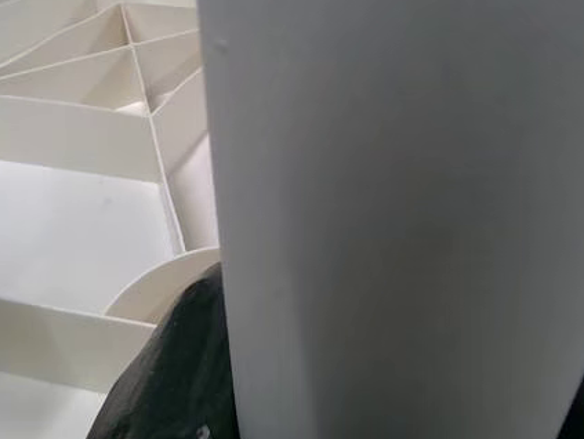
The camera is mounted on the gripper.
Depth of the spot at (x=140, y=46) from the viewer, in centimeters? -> About 32.5 cm from the camera.
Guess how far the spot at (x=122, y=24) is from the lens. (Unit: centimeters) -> About 37.5 cm.
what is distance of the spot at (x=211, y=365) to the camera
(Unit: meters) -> That's 0.061 m.
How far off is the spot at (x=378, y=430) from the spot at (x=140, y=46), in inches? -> 12.3 in
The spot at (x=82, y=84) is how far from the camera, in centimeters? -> I'd estimate 29.1 cm.
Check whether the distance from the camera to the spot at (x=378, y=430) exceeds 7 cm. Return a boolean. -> false
